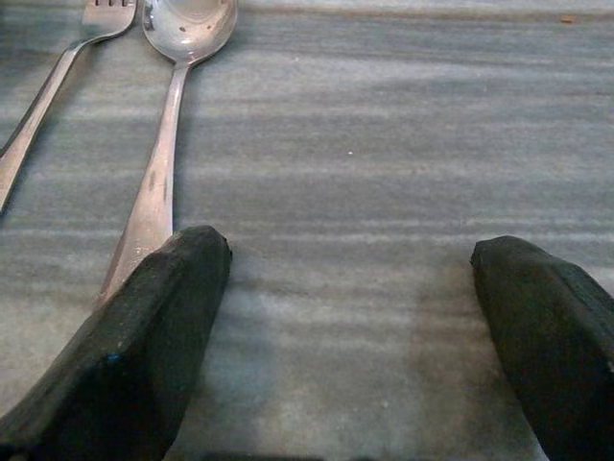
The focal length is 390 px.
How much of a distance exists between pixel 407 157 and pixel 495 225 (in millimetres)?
33

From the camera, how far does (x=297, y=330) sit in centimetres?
9.1

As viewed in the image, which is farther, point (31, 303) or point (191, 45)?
point (191, 45)

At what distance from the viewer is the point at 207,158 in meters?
0.121

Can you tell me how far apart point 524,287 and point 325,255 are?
0.046 m

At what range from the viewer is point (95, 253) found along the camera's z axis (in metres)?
0.099

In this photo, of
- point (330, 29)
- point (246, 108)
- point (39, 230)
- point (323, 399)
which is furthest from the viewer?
point (330, 29)

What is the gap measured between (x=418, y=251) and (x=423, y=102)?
5.9 cm

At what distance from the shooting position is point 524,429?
0.080 m

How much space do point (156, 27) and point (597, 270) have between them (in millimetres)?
163

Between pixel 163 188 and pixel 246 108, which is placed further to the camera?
pixel 246 108

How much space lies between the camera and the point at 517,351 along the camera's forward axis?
0.074m

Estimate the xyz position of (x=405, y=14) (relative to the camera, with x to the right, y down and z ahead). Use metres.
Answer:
(0.040, -0.086, 0.161)

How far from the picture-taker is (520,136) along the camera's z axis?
12.7 centimetres

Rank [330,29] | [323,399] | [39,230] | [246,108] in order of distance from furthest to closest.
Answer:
[330,29] > [246,108] > [39,230] > [323,399]

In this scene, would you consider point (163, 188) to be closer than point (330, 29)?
Yes

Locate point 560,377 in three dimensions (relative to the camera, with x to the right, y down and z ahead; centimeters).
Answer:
(4.2, 2.5, 6.4)

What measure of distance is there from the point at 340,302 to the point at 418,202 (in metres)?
0.040

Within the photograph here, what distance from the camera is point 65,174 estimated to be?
0.118 metres

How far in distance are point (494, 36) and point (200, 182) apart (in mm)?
129

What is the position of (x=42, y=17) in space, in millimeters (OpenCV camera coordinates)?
(-109, -85, 161)

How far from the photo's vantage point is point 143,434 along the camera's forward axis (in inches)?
2.41

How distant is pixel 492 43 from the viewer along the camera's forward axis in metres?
0.152
